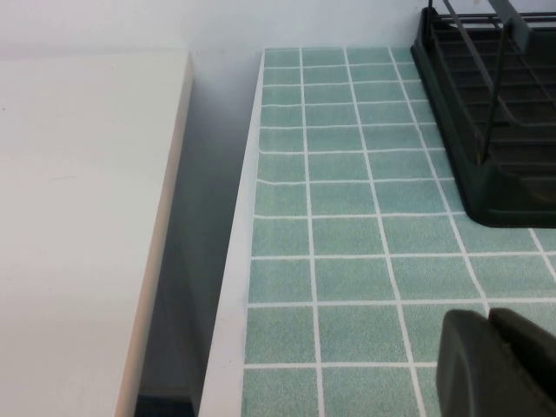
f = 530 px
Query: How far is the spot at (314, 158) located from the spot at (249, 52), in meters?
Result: 0.237m
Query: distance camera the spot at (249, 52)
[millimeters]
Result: 691mm
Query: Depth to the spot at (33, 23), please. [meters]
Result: 0.667m
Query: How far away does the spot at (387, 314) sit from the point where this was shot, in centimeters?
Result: 38.1cm
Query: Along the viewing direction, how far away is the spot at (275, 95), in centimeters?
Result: 62.5cm
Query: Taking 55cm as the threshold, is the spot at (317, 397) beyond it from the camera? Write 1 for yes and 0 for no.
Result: 0
